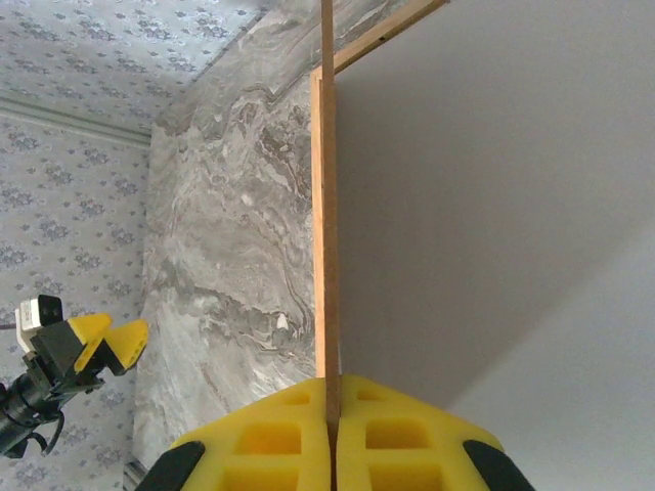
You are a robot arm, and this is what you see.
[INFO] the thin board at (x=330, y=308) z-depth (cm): 8.1
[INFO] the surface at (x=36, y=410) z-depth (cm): 44.8
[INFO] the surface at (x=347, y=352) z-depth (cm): 36.8
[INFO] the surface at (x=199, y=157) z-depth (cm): 67.0
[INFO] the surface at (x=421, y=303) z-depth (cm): 31.2
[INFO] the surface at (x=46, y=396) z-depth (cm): 41.8
